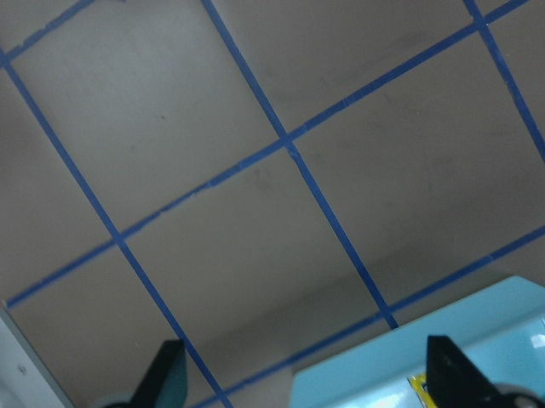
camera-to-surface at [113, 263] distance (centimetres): 49.6
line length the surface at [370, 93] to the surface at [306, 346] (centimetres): 31.6
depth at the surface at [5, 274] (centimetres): 50.9
